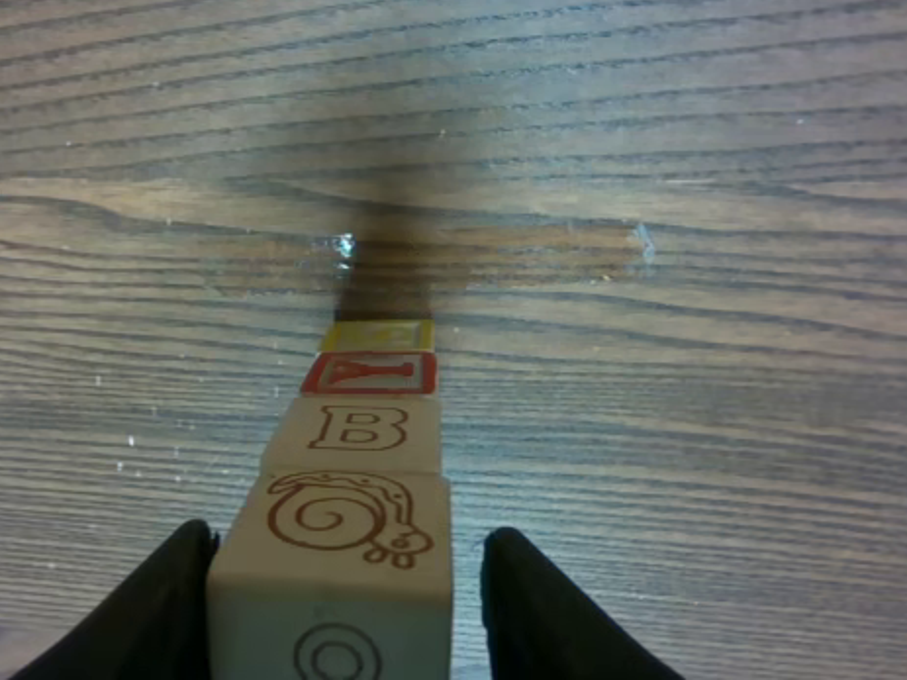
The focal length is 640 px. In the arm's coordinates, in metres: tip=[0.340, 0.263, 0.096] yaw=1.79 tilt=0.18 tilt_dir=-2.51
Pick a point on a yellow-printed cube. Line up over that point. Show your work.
Yellow-printed cube: at (369, 336)
Spot straight below the gripper: (365, 558)
Gap right in the picture ≈ -0.006 m
Gap up in the picture ≈ 0.010 m
Picture right, in the arm's axes = (cos(yaw), sin(yaw)) = (cos(1.79), sin(1.79)) = (-0.217, 0.976)
Picture up, in the arm's axes = (-sin(yaw), cos(yaw)) = (-0.976, -0.217)
Move = gap right * picture right + gap up * picture up = -0.006 * (-0.217, 0.976) + 0.010 * (-0.976, -0.217) = (-0.008, -0.008) m
New position = tip + move = (0.340, 0.263) + (-0.008, -0.008) = (0.332, 0.255) m
Distance to move = sqrt((-0.008)^2 + (-0.008)^2) = 0.011 m
Lined up already (within 0.02 m)? 0.011 < 0.02, so yes
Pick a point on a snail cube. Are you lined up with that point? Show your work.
Snail cube: at (330, 569)
Spot straight below the gripper: (365, 558)
Gap right in the picture ≈ -0.003 m
Gap up in the picture ≈ 0.011 m
Picture right, in the arm's axes = (cos(yaw), sin(yaw)) = (cos(1.79), sin(1.79)) = (-0.217, 0.976)
Picture up, in the arm's axes = (-sin(yaw), cos(yaw)) = (-0.976, -0.217)
Move = gap right * picture right + gap up * picture up = -0.003 * (-0.217, 0.976) + 0.011 * (-0.976, -0.217) = (-0.010, -0.005) m
New position = tip + move = (0.340, 0.263) + (-0.010, -0.005) = (0.330, 0.258) m
Distance to move = sqrt((-0.010)^2 + (-0.005)^2) = 0.011 m
Lined up (within 0.02 m)? 0.011 < 0.02, so yes
